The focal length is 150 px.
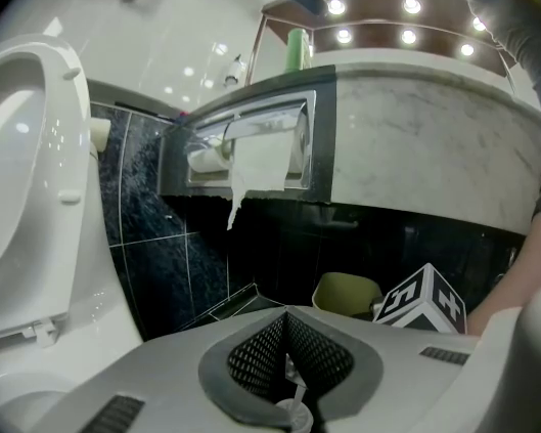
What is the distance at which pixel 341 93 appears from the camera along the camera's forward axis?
0.18 m

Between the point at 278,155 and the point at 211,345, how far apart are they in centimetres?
20.9

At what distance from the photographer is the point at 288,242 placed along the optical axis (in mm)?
852

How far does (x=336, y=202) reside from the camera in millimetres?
196

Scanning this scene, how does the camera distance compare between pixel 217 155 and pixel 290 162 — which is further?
pixel 217 155

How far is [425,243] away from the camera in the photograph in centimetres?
51.0

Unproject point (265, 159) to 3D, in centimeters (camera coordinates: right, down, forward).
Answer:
(-0.8, -8.1, 21.4)

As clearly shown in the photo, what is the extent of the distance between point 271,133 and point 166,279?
590 mm

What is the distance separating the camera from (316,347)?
0.07 meters

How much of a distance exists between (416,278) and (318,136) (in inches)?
8.28

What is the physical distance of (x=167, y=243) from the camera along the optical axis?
0.49 meters

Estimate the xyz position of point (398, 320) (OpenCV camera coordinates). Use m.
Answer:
(0.090, 0.073, 0.075)

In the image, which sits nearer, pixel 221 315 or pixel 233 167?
pixel 233 167

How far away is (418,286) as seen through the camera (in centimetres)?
8.7

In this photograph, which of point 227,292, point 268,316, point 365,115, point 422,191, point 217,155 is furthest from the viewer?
point 227,292

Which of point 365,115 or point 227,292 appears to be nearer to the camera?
point 365,115

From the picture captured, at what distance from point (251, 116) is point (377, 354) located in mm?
329

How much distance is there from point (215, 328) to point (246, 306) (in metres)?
0.81

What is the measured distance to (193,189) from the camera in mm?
352

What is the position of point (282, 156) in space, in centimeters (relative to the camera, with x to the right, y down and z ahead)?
(1.6, -8.1, 20.1)

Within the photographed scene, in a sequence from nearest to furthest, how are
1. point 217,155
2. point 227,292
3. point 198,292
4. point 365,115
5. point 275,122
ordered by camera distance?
1. point 365,115
2. point 275,122
3. point 217,155
4. point 198,292
5. point 227,292

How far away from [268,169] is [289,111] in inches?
4.20

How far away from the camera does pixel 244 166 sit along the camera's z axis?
0.23 metres
